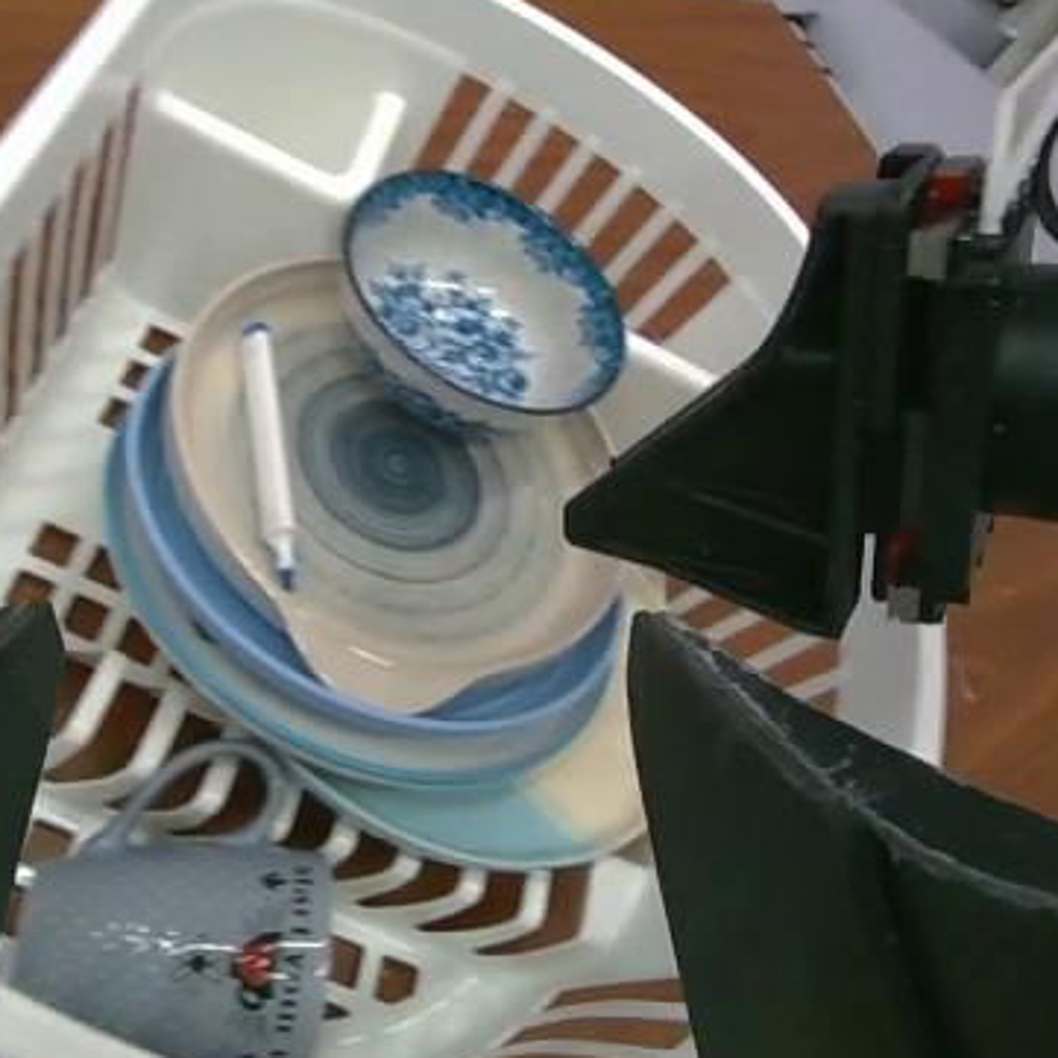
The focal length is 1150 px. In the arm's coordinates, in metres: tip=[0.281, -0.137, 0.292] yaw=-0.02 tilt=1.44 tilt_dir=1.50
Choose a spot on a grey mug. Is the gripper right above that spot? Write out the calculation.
Grey mug: at (191, 951)
Spot straight below the gripper: (65, 946)
Error right in the picture ≈ 0.033 m
Error up in the picture ≈ -0.001 m
Picture right, in the arm's axes = (cos(yaw), sin(yaw)) = (cos(-0.02), sin(-0.02)) = (1.000, -0.020)
Picture up, in the arm's axes = (-sin(yaw), cos(yaw)) = (0.020, 1.000)
Move = error right · picture right + error up · picture up = 0.033 · (1.000, -0.020) + (-0.001) · (0.020, 1.000) = (0.033, -0.002) m
New position = tip + move = (0.281, -0.137) + (0.033, -0.002) = (0.314, -0.139) m
Distance to move = √(0.033² + (-0.002)²) = 0.033 m
Lined up (within 0.02 m)? 0.033 ≥ 0.02, so no
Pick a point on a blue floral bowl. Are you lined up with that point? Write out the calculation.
Blue floral bowl: at (485, 315)
Spot straight below the gripper: (65, 946)
Error right in the picture ≈ 0.131 m
Error up in the picture ≈ 0.253 m
Picture right, in the arm's axes = (cos(yaw), sin(yaw)) = (cos(-0.02), sin(-0.02)) = (1.000, -0.020)
Picture up, in the arm's axes = (-sin(yaw), cos(yaw)) = (0.020, 1.000)
Move = error right · picture right + error up · picture up = 0.131 · (1.000, -0.020) + 0.253 · (0.020, 1.000) = (0.136, 0.250) m
New position = tip + move = (0.281, -0.137) + (0.136, 0.250) = (0.417, 0.113) m
Distance to move = √(0.136² + 0.250²) = 0.285 m
Lined up (within 0.02 m)? 0.285 ≥ 0.02, so no
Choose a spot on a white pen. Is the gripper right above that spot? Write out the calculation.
White pen: at (256, 338)
Spot straight below the gripper: (65, 946)
Error right in the picture ≈ 0.036 m
Error up in the picture ≈ 0.215 m
Picture right, in the arm's axes = (cos(yaw), sin(yaw)) = (cos(-0.02), sin(-0.02)) = (1.000, -0.020)
Picture up, in the arm's axes = (-sin(yaw), cos(yaw)) = (0.020, 1.000)
Move = error right · picture right + error up · picture up = 0.036 · (1.000, -0.020) + 0.215 · (0.020, 1.000) = (0.040, 0.214) m
New position = tip + move = (0.281, -0.137) + (0.040, 0.214) = (0.321, 0.077) m
Distance to move = √(0.040² + 0.214²) = 0.218 m
Lined up (within 0.02 m)? 0.218 ≥ 0.02, so no
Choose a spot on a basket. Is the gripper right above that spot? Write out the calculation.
Basket: at (276, 60)
Spot straight below the gripper: (65, 946)
Error right in the picture ≈ 0.024 m
Error up in the picture ≈ 0.326 m
Picture right, in the arm's axes = (cos(yaw), sin(yaw)) = (cos(-0.02), sin(-0.02)) = (1.000, -0.020)
Picture up, in the arm's axes = (-sin(yaw), cos(yaw)) = (0.020, 1.000)
Move = error right · picture right + error up · picture up = 0.024 · (1.000, -0.020) + 0.326 · (0.020, 1.000) = (0.031, 0.326) m
New position = tip + move = (0.281, -0.137) + (0.031, 0.326) = (0.312, 0.189) m
Distance to move = √(0.031² + 0.326²) = 0.327 m
Lined up (within 0.02 m)? 0.327 ≥ 0.02, so no
